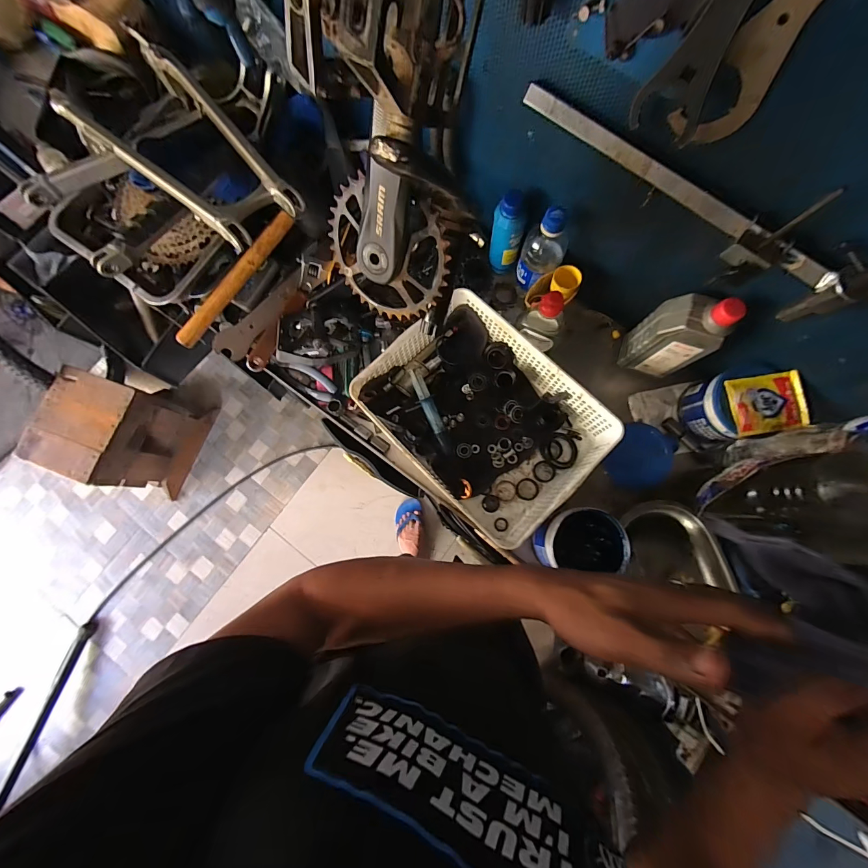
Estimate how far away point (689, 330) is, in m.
0.50
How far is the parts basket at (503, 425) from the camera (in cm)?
56.6
